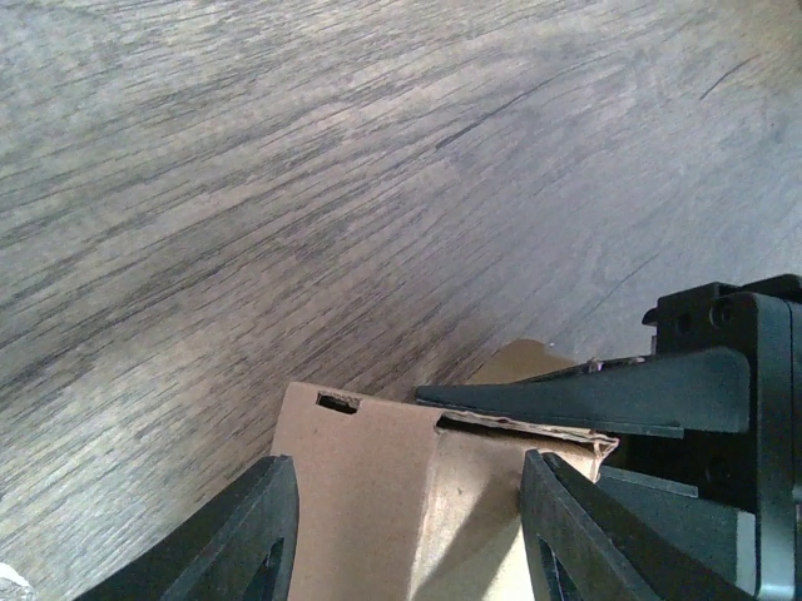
Q: tool tip to the box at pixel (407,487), in tool frame
Report lengths in mm.
A: left: 0 mm; down: 1 mm; back: 0 mm
